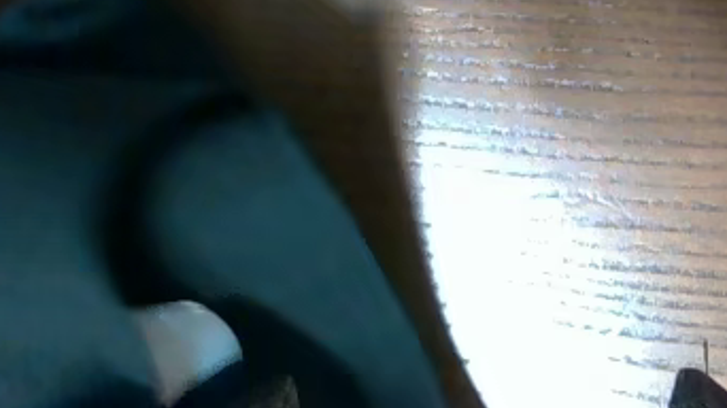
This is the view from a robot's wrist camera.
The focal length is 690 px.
Question: Less than 0.06 m from the camera: is that where the spot at (640, 141) is?
[1] Yes
[2] No
Answer: 2

Question: Compute the depth of the spot at (200, 96) in camera coordinates.
[1] 0.104 m
[2] 0.170 m
Answer: 2

Question: Tell me how far into the scene the spot at (398, 213) sits, measured from the camera.
[1] 0.307 m
[2] 0.175 m
Answer: 2

Question: From this vantage point, how far off is the spot at (545, 3)?
[1] 0.076 m
[2] 0.148 m
[3] 0.289 m
Answer: 2

Question: Depth check: which is nearer the camera, the spot at (723, 52) or the spot at (419, 355)?
[1] the spot at (723, 52)
[2] the spot at (419, 355)
Answer: 1

Question: Please report the distance between the lens and the spot at (568, 334).
[1] 0.171 m
[2] 0.082 m
[3] 0.039 m
[4] 0.019 m
Answer: 1

Question: what is distance between the spot at (398, 213) and the spot at (640, 141)
[1] 0.029 m
[2] 0.062 m
Answer: 2

